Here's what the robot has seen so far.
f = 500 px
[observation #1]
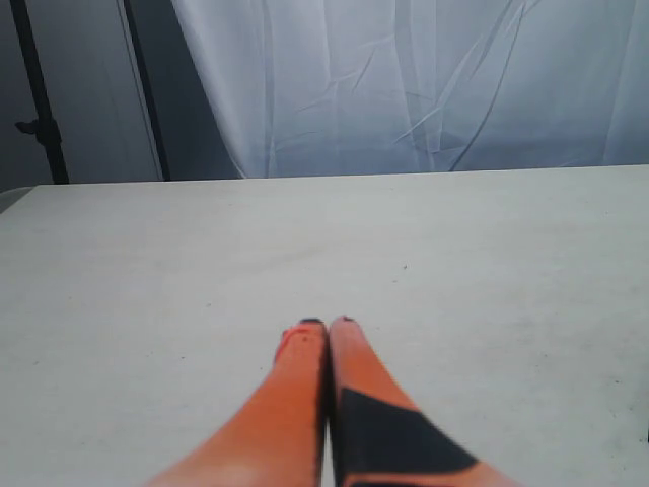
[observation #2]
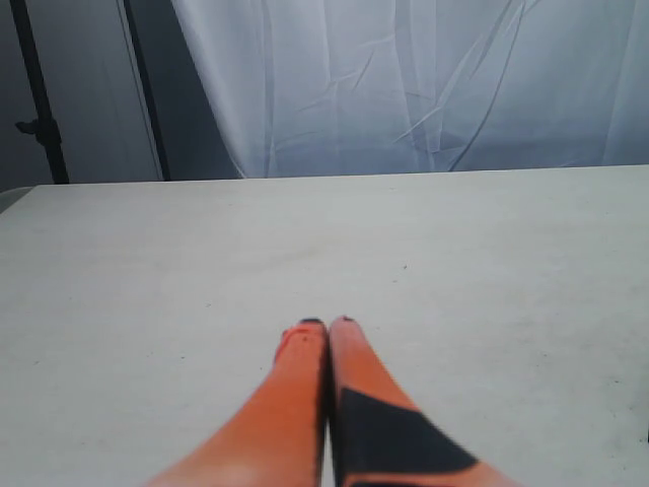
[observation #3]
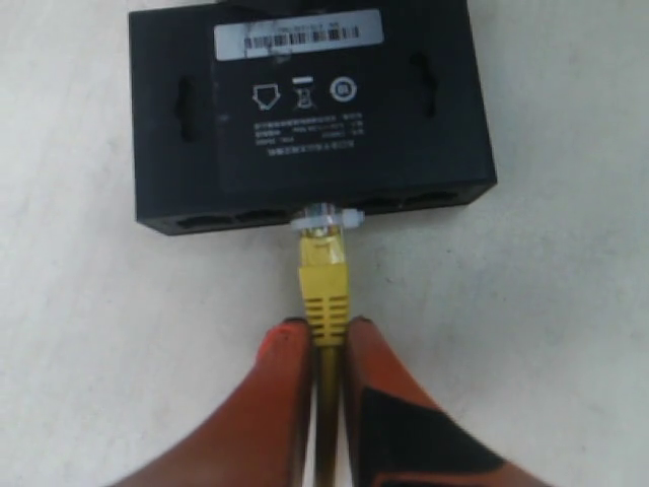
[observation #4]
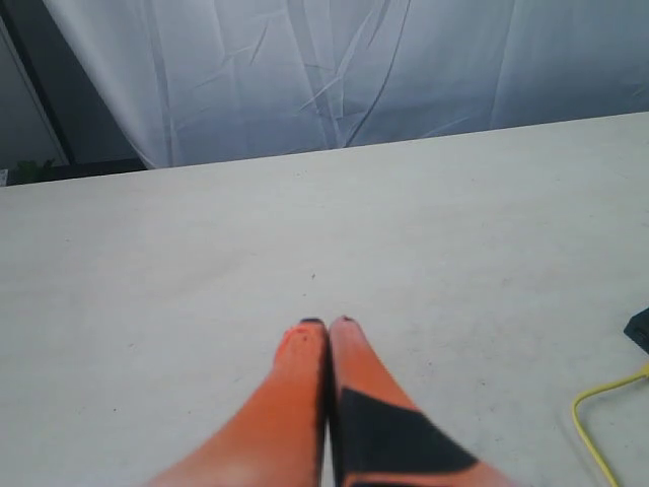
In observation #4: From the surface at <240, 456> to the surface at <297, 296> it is 45.1 centimetres.
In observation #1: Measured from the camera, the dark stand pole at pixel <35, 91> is 70.4 centimetres away.
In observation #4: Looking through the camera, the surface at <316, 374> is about 8.9 centimetres away.
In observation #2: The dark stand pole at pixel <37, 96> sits 70.7 centimetres from the camera.
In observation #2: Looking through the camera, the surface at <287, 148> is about 75.9 centimetres away.
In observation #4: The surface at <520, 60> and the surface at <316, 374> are 78.2 centimetres apart.
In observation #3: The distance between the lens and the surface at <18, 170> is 13.8 centimetres.
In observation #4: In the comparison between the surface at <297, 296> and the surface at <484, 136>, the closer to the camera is the surface at <297, 296>.
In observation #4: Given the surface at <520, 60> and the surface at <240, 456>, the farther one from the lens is the surface at <520, 60>.
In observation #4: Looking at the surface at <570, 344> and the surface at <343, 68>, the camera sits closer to the surface at <570, 344>.
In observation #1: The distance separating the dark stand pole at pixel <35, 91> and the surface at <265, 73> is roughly 32.0 centimetres.
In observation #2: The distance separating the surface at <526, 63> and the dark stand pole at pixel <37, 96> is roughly 68.7 centimetres.
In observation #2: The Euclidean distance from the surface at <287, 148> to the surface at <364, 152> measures 11.9 centimetres.
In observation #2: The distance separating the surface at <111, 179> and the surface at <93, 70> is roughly 23.1 centimetres.
